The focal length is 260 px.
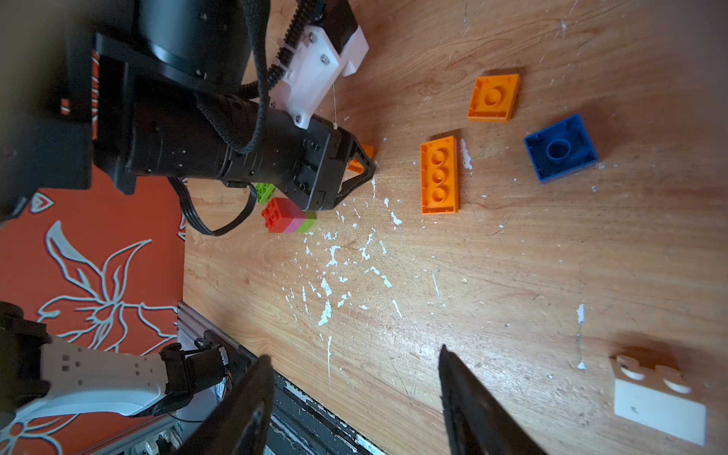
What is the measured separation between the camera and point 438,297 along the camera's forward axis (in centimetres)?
24.4

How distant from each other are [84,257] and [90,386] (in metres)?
0.396

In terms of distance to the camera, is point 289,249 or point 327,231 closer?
point 327,231

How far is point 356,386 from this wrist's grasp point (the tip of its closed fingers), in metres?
0.249

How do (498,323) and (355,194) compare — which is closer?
(498,323)

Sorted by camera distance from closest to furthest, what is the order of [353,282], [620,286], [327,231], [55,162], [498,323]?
1. [55,162]
2. [620,286]
3. [498,323]
4. [353,282]
5. [327,231]

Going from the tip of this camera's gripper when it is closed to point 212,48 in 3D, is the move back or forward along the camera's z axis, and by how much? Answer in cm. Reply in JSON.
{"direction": "forward", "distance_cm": 4.2}

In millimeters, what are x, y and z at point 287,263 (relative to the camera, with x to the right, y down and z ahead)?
(-108, 61, 399)

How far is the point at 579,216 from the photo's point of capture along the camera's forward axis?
0.593 feet

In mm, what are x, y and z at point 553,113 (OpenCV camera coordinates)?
(149, -76, 192)

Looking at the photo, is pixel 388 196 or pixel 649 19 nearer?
pixel 649 19

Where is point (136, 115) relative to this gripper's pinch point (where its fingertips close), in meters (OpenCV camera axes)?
(-0.119, -0.104, 0.041)

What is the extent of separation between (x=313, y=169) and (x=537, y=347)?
0.720ft

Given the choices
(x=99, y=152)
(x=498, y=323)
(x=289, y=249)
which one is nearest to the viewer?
(x=99, y=152)

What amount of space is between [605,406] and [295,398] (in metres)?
0.358

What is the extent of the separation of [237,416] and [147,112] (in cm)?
15.2

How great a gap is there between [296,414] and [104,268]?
59.6 cm

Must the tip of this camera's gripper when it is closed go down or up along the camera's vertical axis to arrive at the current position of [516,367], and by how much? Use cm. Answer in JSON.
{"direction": "down", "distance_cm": 5.8}

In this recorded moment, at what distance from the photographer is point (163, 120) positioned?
14.6 cm

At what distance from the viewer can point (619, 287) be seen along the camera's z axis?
167mm

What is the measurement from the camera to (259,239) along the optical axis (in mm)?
455

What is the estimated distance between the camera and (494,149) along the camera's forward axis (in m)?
0.217

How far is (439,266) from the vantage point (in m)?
0.245

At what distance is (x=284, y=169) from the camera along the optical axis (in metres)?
0.213

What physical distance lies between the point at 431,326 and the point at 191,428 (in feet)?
2.379

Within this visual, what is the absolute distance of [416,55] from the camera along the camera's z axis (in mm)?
266

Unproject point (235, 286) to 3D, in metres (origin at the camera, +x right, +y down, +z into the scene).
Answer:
(-0.240, 0.120, 0.507)
